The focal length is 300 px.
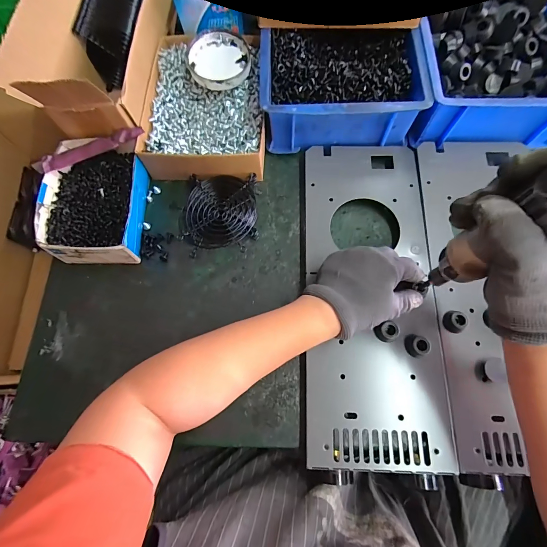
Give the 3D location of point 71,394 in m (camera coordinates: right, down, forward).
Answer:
(-0.229, 0.137, 0.340)

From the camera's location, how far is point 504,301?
21.1 centimetres

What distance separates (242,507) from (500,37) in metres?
0.613

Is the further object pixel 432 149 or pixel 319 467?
pixel 432 149

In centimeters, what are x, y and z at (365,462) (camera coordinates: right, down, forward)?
(9.3, 18.9, 30.1)

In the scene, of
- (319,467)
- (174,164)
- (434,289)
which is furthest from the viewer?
(174,164)

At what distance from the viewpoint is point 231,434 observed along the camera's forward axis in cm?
32.6

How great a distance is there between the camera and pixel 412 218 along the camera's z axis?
0.381 meters

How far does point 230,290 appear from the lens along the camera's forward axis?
376mm

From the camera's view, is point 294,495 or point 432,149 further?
point 432,149

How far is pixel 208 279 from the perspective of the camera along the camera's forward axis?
38.2 centimetres

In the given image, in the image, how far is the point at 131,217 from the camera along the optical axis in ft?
1.186

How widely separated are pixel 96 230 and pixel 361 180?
347mm

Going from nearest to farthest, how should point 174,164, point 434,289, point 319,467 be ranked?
point 319,467 → point 434,289 → point 174,164

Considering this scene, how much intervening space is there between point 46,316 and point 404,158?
1.654 feet

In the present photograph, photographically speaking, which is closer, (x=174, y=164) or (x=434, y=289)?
(x=434, y=289)

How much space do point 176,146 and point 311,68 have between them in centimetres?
20.2

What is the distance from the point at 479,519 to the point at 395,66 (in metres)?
0.620

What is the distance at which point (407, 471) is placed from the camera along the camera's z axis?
296 millimetres

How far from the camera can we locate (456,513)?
41.0 cm

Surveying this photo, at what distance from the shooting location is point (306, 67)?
39.0 centimetres

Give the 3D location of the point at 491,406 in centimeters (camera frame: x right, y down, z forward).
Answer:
(22.6, 13.8, 31.1)

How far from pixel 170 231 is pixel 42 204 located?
154mm
